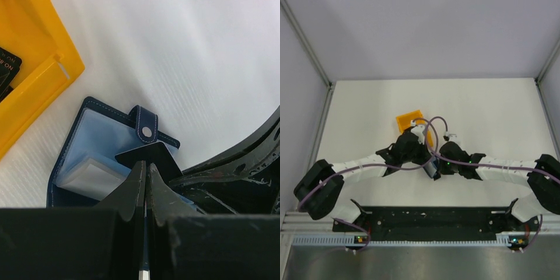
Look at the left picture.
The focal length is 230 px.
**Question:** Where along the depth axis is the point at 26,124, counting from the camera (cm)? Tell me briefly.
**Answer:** From where the picture was taken, the point at 26,124 is about 15.5 cm away.

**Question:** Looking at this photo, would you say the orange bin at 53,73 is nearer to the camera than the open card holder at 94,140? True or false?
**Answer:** true

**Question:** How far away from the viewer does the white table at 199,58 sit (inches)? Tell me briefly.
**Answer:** The distance between the lens and the white table at 199,58 is 9.7 in.

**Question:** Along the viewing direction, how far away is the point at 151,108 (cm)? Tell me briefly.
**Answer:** Relative to the camera, the point at 151,108 sits at a depth of 22.6 cm.

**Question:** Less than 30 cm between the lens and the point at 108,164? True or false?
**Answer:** true

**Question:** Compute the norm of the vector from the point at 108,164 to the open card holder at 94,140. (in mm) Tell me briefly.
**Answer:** From the point at 108,164 to the open card holder at 94,140 it is 28 mm.

